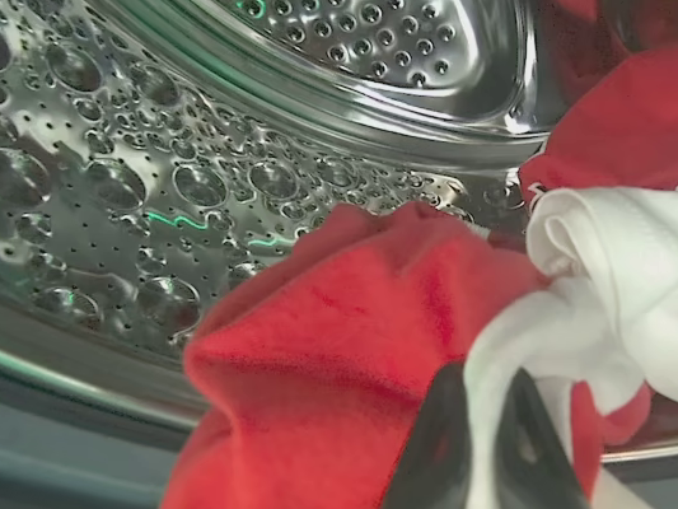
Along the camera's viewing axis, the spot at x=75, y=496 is 0.141 meters out.
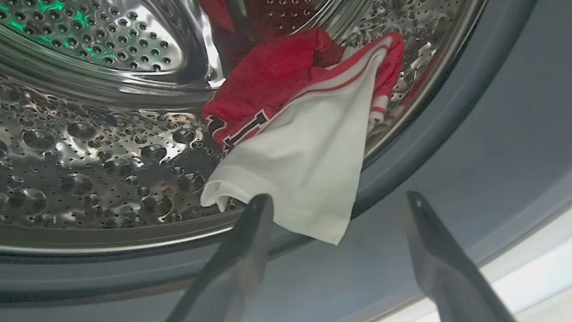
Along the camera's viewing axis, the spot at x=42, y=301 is 0.174 meters out.
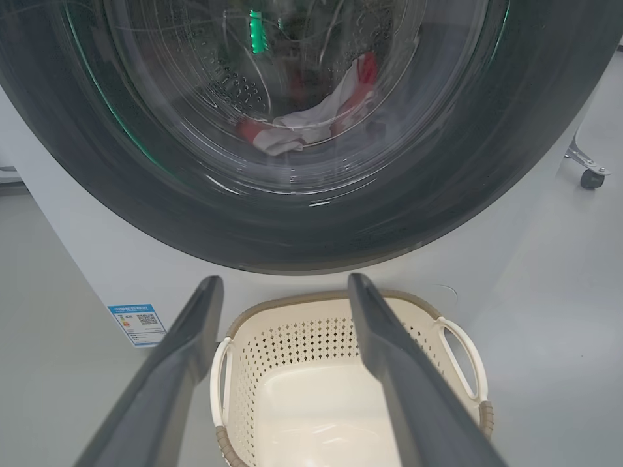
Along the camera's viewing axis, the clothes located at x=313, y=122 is 0.405 meters out.
